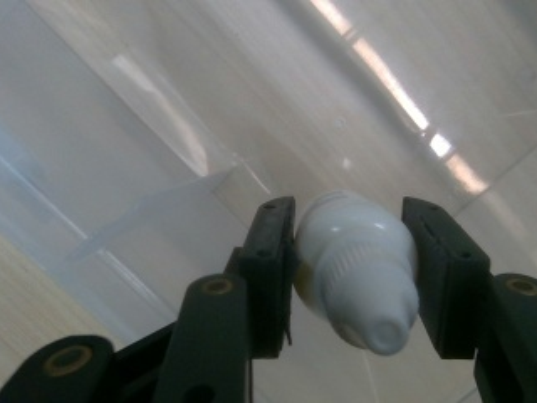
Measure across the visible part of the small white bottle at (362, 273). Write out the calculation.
True span: about 2.7 cm
Opposite edges: (297, 273), (415, 273)
Span in the image = 415 - 297 = 118 px
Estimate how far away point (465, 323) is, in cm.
7.6
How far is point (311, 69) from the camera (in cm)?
17.3
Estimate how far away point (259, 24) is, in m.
0.168
